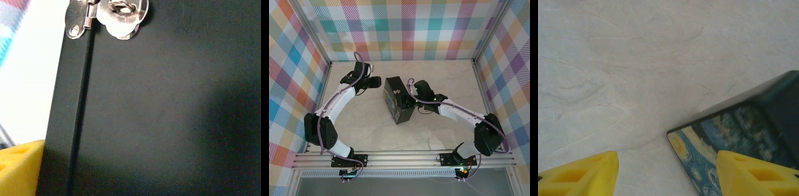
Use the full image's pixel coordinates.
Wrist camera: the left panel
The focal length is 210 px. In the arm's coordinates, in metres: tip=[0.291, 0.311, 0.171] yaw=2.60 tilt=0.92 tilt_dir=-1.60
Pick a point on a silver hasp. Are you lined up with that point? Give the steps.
Silver hasp: pixel (109, 10)
Where the gripper would land if lowered vertically: (147, 148)
Offset right in the image ≈ -0.001 m
Offset up in the image ≈ 0.056 m
Image right, in the arm's axes = (cos(yaw), sin(yaw)) = (cos(2.60), sin(2.60)) = (-0.857, 0.516)
Image up, in the arm's axes = (-sin(yaw), cos(yaw)) = (-0.516, -0.857)
Move = offset right × image right + offset up × image up = -0.001 × (-0.857, 0.516) + 0.056 × (-0.516, -0.857) = (-0.028, -0.049) m
Goal = tip + move = (0.291, 0.311) + (-0.028, -0.049) = (0.263, 0.262) m
Distance to move = √((-0.028)² + (-0.049)²) = 0.056 m
Lined up (within 0.02 m)? 0.056 ≥ 0.02, so no
